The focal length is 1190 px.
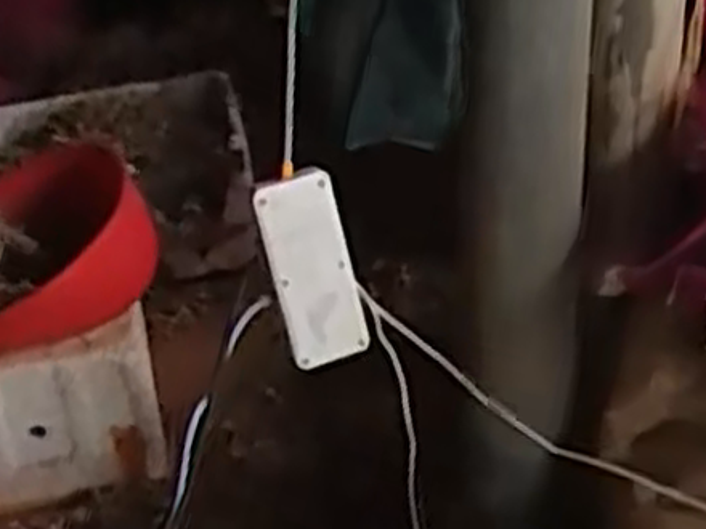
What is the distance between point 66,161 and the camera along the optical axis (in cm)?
219.6

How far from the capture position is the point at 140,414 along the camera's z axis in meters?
2.076

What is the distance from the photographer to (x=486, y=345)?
1.552 meters

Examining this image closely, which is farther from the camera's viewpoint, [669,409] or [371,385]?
[371,385]

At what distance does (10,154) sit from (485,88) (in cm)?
165.6

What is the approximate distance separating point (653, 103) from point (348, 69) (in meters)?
0.366

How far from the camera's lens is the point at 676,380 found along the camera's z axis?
1435 millimetres

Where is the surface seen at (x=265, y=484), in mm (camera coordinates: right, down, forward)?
(-153, 386, 2069)

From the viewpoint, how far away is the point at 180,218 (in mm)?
2518

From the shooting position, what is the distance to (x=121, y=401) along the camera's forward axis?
2.058 meters

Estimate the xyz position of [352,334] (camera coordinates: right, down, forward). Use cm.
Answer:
(-0.1, 7.0, 118.9)

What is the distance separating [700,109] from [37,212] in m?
1.276

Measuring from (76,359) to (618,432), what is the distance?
0.925 m

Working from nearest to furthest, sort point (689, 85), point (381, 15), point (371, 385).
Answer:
point (381, 15) < point (689, 85) < point (371, 385)

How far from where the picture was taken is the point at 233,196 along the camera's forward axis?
2570mm

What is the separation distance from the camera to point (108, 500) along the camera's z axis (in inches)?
84.67

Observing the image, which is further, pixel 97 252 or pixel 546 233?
pixel 97 252

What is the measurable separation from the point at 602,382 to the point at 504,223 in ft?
0.784

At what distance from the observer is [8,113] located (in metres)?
2.776

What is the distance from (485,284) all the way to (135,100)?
138.6 cm

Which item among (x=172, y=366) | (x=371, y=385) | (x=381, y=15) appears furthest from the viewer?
(x=172, y=366)

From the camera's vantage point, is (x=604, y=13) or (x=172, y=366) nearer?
(x=604, y=13)

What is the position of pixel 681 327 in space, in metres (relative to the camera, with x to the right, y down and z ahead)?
(0.384, 0.074, 1.403)
